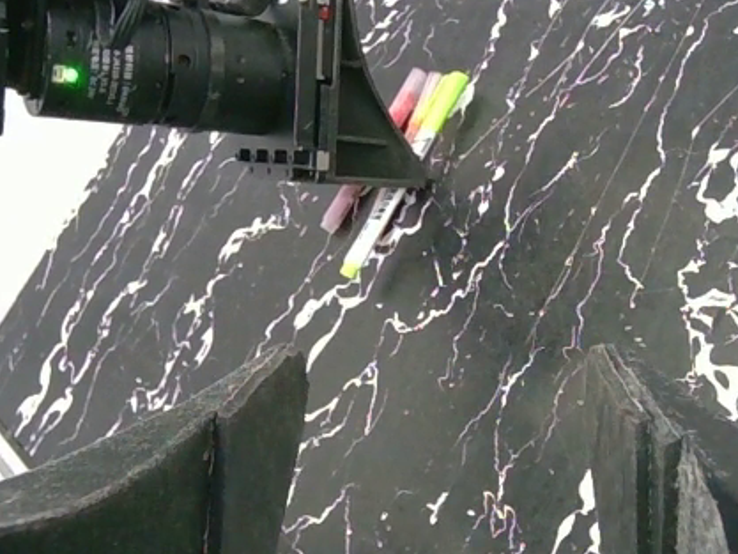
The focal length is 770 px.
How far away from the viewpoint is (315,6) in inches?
14.44

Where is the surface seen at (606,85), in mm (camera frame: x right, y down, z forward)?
(130, -105, 405)

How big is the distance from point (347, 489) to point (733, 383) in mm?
204

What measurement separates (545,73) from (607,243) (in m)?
0.126

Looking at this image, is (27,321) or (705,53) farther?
(27,321)

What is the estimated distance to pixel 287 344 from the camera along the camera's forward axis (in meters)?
0.481

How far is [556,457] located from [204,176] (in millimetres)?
388

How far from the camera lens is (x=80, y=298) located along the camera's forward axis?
661 millimetres

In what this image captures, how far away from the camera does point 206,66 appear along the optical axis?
1.158 ft

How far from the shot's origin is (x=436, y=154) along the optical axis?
0.468 m

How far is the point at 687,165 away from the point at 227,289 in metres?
0.317

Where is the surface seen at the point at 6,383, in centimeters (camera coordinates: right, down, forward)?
(-29.3, 8.7, 67.8)

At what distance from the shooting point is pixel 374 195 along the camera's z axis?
488 mm

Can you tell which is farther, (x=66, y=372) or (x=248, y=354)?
(x=66, y=372)

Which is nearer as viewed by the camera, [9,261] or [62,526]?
[62,526]

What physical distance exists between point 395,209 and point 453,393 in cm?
13.1

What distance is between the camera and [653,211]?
1.167 feet

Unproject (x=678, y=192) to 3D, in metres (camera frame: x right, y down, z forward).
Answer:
(0.148, -0.041, 0.351)

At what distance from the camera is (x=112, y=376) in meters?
0.585

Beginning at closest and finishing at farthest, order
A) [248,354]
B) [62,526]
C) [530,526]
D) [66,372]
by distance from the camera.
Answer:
[62,526], [530,526], [248,354], [66,372]

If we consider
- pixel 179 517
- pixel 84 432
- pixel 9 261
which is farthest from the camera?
pixel 9 261

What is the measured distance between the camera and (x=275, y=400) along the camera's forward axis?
0.128m

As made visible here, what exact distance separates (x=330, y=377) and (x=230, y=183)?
0.211 m
